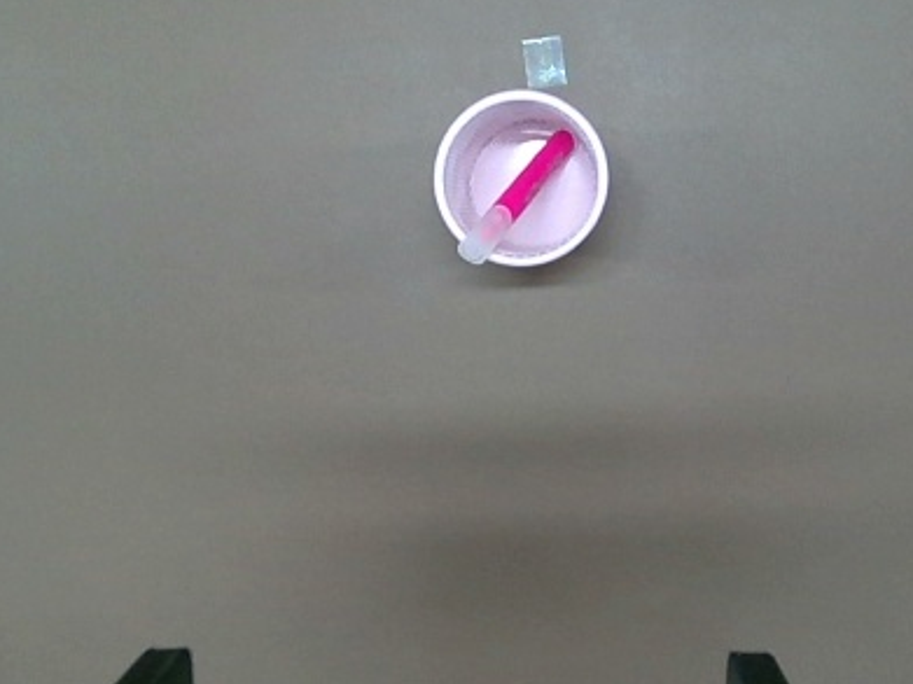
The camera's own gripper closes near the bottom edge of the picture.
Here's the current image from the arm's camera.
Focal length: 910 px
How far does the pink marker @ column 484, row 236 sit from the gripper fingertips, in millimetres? Roughly 323 mm.
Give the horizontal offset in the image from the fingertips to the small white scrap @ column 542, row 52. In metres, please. 0.023 m to the right.
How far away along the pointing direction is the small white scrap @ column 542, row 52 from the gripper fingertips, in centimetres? 40.2 cm or so.
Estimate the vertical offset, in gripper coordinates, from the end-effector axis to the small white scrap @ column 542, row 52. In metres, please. It's 0.196 m up.
